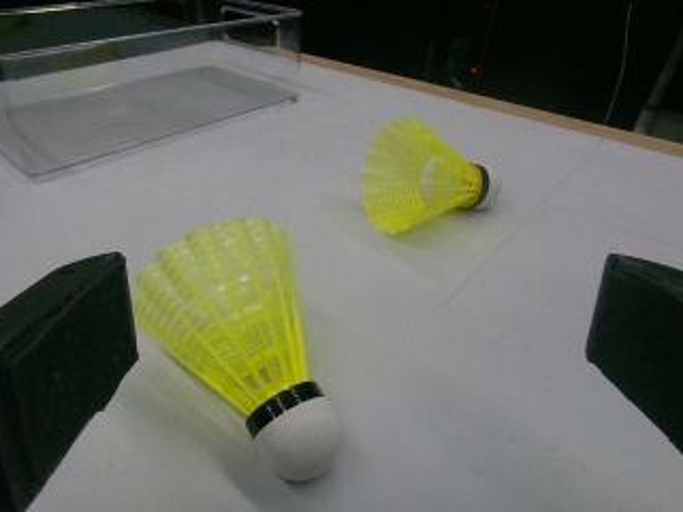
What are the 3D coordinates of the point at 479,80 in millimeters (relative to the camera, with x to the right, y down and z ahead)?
(522, -671, 1787)

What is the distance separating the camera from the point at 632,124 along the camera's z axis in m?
1.406

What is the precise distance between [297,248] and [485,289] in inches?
3.85

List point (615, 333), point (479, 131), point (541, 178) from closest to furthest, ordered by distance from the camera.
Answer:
point (615, 333) → point (541, 178) → point (479, 131)

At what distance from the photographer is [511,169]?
1.125 ft

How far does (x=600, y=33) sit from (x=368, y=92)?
4.178ft

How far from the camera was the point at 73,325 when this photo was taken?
0.066 m

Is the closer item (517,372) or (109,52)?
(517,372)

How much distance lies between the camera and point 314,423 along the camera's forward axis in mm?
137

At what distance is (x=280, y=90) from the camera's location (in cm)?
42.2

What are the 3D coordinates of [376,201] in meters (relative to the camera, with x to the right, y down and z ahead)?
(0.020, -0.032, 0.273)

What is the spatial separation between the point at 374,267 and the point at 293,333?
0.093 meters

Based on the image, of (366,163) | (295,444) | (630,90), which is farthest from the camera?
(630,90)

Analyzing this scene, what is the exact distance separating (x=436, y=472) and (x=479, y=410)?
0.032 meters

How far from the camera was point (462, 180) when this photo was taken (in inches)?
10.24

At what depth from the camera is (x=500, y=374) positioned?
0.188 meters

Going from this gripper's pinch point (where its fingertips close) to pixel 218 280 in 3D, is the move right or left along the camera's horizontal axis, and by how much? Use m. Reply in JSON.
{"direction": "left", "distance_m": 0.043}

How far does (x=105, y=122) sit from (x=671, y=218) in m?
0.376

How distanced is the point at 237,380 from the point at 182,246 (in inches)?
1.83

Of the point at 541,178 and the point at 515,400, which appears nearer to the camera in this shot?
the point at 515,400

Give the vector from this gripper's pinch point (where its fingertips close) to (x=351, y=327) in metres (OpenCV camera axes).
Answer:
(0.000, 0.023, 0.091)

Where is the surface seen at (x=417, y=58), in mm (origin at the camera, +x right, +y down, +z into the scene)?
(234, -615, 1454)

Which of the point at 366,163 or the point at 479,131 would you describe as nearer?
the point at 366,163

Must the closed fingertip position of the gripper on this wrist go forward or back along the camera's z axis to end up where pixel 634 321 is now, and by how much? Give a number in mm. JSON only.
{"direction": "back", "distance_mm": 31}

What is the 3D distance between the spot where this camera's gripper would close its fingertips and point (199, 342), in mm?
61

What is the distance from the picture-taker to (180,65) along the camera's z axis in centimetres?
33.4

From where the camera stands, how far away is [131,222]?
0.259 metres
